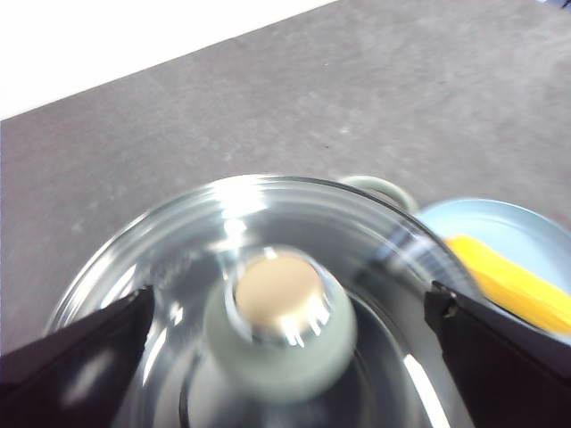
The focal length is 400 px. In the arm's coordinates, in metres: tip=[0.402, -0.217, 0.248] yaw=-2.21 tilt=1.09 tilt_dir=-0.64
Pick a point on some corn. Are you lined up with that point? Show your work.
Corn: pixel (510, 285)
Spot straight below the gripper: (292, 366)
Gap right in the picture ≈ 0.192 m
Gap up in the picture ≈ 0.124 m
Picture right, in the arm's axes = (cos(yaw), sin(yaw)) = (cos(-2.21), sin(-2.21)) = (-0.597, -0.803)
Picture up, in the arm's axes = (-sin(yaw), cos(yaw)) = (0.803, -0.597)
Move = gap right × picture right + gap up × picture up = 0.192 × (-0.597, -0.803) + 0.124 × (0.803, -0.597) = (-0.015, -0.228) m
Target = tip + move = (0.402, -0.217) + (-0.015, -0.228) = (0.387, -0.445) m
Length of the move = √((-0.015)² + (-0.228)²) = 0.228 m
Lined up (within 0.02 m)? 0.228 ≥ 0.02, so no
